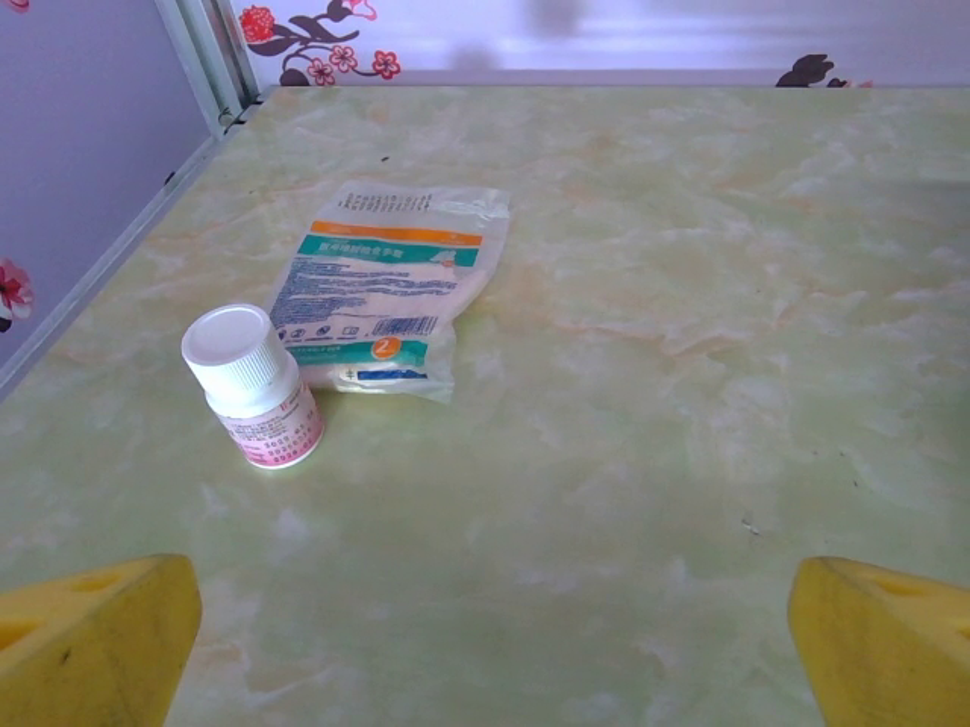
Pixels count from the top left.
In the camera's frame, with x right, y down, z forward, what is the (x, y, z) position of the small white-capped bottle in inches?
Answer: (-2.6, 0.3, 6.7)
Give the flat packet's coordinates in the camera frame, in inches, with axes x right, y down, z forward.
Answer: (-1.5, -1.3, 9.6)
